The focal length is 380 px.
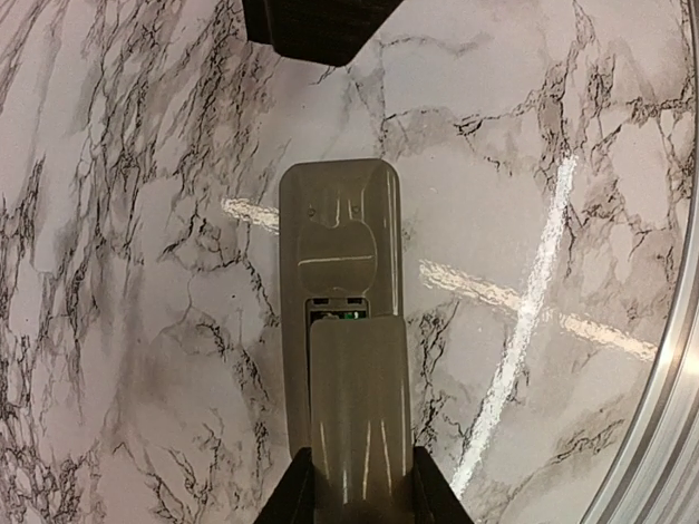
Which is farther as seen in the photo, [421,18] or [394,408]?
[421,18]

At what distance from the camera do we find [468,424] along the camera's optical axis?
15.2 centimetres

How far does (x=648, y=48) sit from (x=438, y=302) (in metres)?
0.192

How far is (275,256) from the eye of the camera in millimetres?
166

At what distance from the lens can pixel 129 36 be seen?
0.607ft

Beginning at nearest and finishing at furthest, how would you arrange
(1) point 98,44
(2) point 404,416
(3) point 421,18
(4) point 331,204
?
1. (2) point 404,416
2. (4) point 331,204
3. (3) point 421,18
4. (1) point 98,44

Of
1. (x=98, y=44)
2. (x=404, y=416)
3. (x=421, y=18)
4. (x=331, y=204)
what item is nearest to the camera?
(x=404, y=416)

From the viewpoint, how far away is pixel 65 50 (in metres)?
0.195

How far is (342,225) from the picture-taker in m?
0.139

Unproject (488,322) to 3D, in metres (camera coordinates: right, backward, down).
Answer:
(0.060, -0.152, 0.026)

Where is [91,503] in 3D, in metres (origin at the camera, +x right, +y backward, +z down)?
(-0.178, -0.179, 0.164)

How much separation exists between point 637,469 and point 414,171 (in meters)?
0.195

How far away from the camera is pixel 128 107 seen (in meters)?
0.181

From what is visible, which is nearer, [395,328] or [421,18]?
[395,328]

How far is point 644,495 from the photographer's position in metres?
0.135

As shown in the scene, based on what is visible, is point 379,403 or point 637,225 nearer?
point 379,403

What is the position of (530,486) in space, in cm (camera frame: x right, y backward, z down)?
(8.7, -14.6, 10.9)

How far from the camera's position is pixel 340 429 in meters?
0.079

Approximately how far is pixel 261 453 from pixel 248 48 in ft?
0.674

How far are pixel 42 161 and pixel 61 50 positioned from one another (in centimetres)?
9.1

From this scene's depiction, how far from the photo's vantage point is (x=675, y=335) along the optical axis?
13.8cm

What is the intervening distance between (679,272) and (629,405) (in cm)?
7.2

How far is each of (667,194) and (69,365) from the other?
349 millimetres
